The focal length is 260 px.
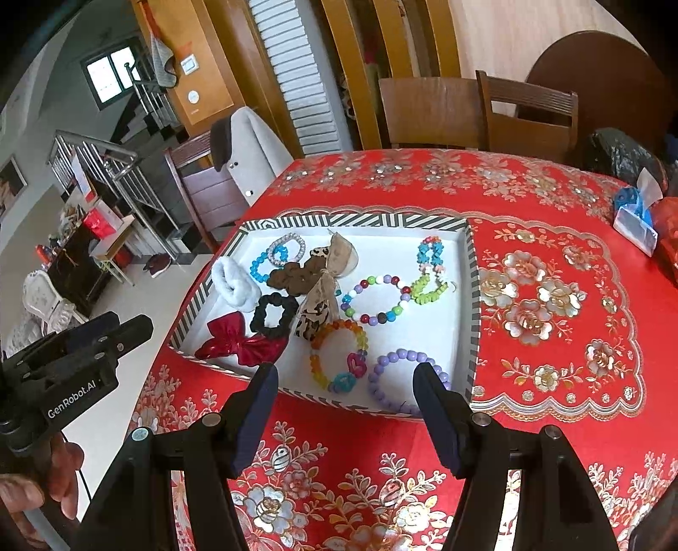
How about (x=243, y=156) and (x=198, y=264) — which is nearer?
(x=243, y=156)

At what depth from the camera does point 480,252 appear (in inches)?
11.41

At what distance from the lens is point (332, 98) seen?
0.85 m

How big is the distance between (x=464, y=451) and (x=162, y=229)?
245.9 cm

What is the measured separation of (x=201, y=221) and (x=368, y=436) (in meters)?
1.04

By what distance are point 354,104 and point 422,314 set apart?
0.95 meters

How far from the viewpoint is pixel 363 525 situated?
6.06 inches

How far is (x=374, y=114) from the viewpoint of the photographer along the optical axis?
2.732 feet

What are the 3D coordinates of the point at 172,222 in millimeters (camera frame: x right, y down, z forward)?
(-1452, -672, 1828)

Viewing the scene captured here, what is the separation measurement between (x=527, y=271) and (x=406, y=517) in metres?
0.29

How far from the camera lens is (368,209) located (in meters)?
0.39

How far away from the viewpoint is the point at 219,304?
33.7 cm

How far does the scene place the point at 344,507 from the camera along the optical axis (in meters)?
0.17

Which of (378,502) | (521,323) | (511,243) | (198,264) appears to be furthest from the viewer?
(198,264)

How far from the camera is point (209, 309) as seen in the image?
1.087ft

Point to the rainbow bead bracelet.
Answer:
(339, 354)

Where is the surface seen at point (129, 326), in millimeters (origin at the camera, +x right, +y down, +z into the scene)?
(-141, 17, 131)

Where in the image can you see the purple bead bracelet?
(403, 377)

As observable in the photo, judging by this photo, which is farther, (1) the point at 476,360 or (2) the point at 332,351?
(2) the point at 332,351
